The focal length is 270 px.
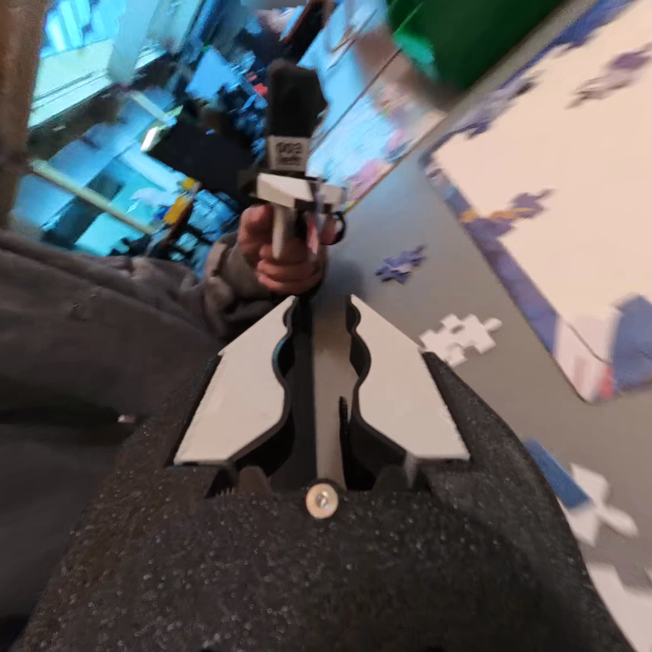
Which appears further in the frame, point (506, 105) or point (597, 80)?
point (506, 105)

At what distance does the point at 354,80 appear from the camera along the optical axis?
2.052 ft

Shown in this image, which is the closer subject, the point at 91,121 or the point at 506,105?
the point at 506,105

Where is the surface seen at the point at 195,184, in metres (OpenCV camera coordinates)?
(-1.612, -1.738, 3.369)

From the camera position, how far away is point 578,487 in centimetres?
12.5

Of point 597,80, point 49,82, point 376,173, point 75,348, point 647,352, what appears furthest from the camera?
point 49,82

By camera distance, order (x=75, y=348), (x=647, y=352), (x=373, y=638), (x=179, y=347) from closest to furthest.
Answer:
(x=373, y=638) → (x=647, y=352) → (x=75, y=348) → (x=179, y=347)

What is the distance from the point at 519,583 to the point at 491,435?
31 mm

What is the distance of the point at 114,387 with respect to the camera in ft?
0.852

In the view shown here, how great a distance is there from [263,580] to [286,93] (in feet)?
1.012

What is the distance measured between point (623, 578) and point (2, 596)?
32.2 centimetres

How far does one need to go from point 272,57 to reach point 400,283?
9.905 feet

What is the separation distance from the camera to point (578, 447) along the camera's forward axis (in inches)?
5.15

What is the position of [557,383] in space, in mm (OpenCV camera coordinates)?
(124, 31, 147)

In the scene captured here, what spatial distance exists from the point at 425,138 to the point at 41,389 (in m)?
0.463

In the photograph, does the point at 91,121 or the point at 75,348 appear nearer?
the point at 75,348

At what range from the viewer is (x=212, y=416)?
0.072 m

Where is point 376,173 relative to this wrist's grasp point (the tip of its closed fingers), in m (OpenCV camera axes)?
(0.070, -0.196, 0.226)

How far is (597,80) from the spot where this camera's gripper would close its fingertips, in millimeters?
268

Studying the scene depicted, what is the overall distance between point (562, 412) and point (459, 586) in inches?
5.58

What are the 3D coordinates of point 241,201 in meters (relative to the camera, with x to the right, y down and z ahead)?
(-0.346, -0.512, 1.126)

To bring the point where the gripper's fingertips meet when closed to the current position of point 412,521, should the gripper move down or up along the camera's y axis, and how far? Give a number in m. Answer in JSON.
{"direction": "down", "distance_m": 0.050}

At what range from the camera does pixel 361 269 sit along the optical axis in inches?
12.27

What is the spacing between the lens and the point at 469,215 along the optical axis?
0.771ft

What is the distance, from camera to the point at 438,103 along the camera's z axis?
34.3cm

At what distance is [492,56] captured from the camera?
29.3 centimetres

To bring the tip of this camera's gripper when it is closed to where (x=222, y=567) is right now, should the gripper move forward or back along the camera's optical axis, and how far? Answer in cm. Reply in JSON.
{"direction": "back", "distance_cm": 10.9}
